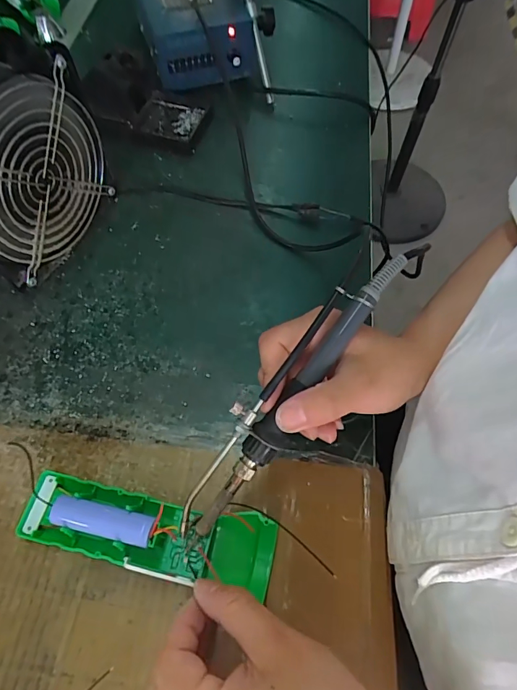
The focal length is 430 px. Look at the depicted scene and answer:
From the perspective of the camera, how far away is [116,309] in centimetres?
36.1

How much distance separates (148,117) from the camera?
42.8 cm

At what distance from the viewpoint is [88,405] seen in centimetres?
32.6

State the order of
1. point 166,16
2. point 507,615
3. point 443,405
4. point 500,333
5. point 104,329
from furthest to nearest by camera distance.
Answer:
point 166,16, point 104,329, point 443,405, point 500,333, point 507,615

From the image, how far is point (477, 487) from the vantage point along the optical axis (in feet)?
0.684

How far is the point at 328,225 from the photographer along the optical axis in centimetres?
41.1

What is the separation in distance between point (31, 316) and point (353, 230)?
0.301 m

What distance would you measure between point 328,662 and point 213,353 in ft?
0.720

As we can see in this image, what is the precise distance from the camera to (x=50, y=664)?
247 millimetres

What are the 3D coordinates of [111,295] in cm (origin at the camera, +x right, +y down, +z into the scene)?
(-12.6, -4.3, 36.6)

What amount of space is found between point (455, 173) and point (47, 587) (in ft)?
4.188

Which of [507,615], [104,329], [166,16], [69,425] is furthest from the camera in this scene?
[166,16]

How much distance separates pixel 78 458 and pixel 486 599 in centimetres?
25.8

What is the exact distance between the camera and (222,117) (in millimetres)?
424

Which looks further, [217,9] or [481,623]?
[217,9]

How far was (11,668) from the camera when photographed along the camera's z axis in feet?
0.804

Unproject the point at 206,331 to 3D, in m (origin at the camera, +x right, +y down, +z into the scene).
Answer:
(-0.044, -0.012, 0.358)

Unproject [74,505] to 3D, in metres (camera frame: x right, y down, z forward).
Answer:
(-0.114, 0.100, 0.264)

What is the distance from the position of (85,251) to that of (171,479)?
219mm

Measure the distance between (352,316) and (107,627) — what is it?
238 millimetres

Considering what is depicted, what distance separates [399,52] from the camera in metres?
1.084

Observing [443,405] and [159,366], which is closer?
[443,405]

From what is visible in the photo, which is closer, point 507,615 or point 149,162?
point 507,615
